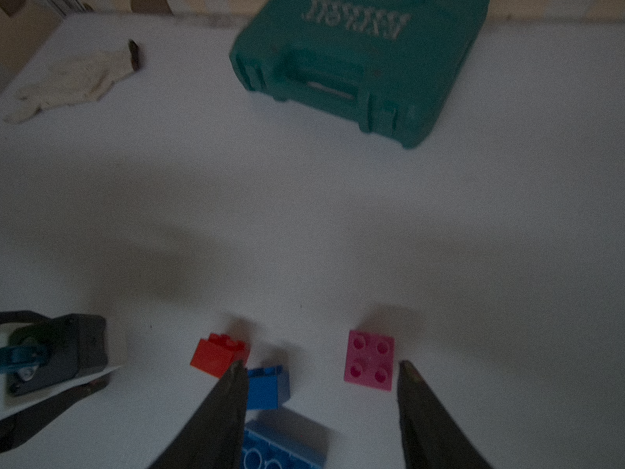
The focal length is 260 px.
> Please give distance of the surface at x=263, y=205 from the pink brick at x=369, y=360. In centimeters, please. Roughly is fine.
17 centimetres
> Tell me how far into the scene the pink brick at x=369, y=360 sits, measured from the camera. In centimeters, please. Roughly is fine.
18 centimetres
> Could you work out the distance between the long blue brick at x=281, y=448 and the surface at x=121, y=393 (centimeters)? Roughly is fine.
15 centimetres
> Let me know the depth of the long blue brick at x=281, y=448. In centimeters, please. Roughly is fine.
18 centimetres
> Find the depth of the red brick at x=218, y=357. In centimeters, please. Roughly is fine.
20 centimetres
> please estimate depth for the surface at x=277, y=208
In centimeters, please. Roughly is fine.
27 centimetres
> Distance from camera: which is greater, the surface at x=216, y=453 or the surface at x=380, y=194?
The surface at x=380, y=194
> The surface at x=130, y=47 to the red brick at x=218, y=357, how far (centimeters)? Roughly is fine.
46 centimetres
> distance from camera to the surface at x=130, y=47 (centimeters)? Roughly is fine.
41 centimetres
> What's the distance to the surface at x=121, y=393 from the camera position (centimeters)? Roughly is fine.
24 centimetres
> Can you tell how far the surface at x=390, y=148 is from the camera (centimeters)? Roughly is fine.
28 centimetres
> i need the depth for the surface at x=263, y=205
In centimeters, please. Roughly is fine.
28 centimetres
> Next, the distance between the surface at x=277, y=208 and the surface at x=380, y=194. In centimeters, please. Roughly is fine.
10 centimetres
